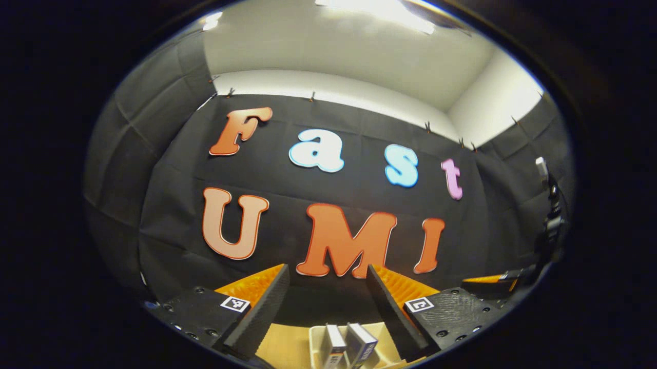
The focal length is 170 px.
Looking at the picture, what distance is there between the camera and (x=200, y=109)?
2.304ft

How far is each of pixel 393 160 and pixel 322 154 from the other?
0.334 m

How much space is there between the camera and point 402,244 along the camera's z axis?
618 millimetres

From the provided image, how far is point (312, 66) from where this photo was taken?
4.214 feet

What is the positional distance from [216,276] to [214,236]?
0.222 metres

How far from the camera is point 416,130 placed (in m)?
0.794

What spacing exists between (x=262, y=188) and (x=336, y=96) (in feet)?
3.602

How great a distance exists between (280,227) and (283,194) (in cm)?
14.9

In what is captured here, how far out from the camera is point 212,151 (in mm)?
642

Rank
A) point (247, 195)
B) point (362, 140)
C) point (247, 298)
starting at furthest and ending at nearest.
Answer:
point (362, 140)
point (247, 195)
point (247, 298)

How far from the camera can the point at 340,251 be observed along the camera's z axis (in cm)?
60.0

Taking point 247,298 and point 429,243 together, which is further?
point 429,243

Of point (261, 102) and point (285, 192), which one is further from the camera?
point (261, 102)

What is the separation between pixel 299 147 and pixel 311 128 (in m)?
0.131

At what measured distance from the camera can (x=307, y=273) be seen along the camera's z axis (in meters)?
0.566

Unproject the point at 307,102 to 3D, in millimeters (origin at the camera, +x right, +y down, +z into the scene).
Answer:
(-107, -526, 766)

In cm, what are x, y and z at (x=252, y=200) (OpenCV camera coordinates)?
(-29.8, 5.3, 60.9)

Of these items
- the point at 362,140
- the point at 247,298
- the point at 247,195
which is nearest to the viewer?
the point at 247,298

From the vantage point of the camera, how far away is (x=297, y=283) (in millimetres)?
557

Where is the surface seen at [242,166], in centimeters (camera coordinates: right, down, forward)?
(-37.0, -10.7, 64.0)

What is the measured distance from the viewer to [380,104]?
3.994 feet

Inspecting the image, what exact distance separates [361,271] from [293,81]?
1.686 metres
